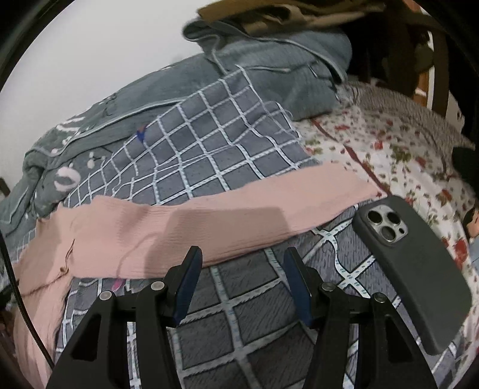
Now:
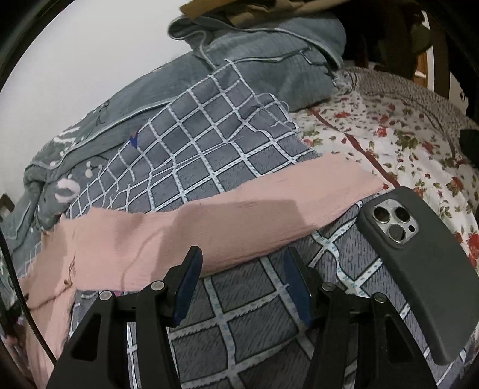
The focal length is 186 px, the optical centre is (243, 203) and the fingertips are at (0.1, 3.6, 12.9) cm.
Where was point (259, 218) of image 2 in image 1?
[263, 215]
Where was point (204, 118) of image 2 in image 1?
[212, 120]
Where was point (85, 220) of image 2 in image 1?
[85, 209]
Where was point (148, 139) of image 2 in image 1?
[155, 136]
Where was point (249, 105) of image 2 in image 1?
[256, 112]
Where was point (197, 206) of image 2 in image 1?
[203, 202]
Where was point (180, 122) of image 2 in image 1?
[189, 122]
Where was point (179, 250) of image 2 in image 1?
[183, 243]
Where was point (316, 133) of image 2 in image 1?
[317, 142]
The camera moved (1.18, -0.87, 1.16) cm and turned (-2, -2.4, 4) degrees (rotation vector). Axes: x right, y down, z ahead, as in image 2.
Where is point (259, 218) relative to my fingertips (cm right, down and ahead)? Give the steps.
In image 1: (263, 215)
Lens distortion: small
With the camera's turn undone = (263, 215) rotated by (2, 2.4, -4) degrees = (271, 207)
Shift in x = 271 - 259 = 12 px
Pixels from centre = 271 - 243 = 28 px
Depth = (focal length * move right - pixels from centre * move ahead) / shift = (186 * 1.18 - 28 * 1.16) / 12 = (219.48 - 32.48) / 12 = 187 / 12 = 15.6 cm
Right of the camera = (x - centre x) * depth / focal length = (259 - 243) * 15.6 / 186 = 1.3 cm
Down from the camera = (y - centre y) * depth / focal length = (218 - 203) * 15.6 / 186 = 1.3 cm
From the fingertips = (right, down, depth) - fingertips = (1.3, 1.3, 15.6) - (0.1, 3.6, 12.9) = (1.2, -2.3, 2.7) cm
Between the fingers? no
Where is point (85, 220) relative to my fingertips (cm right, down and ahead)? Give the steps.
In image 1: (85, 209)
Lens distortion: too large to triangulate
Depth: about 16.0 cm
Right of the camera: about -18.8 cm
Down from the camera: about 1.9 cm
From the fingertips = (right, down, depth) - fingertips = (-18.8, 1.9, 16.0) - (0.1, 3.6, 12.9) = (-18.9, -1.7, 3.1) cm
Between the fingers? no
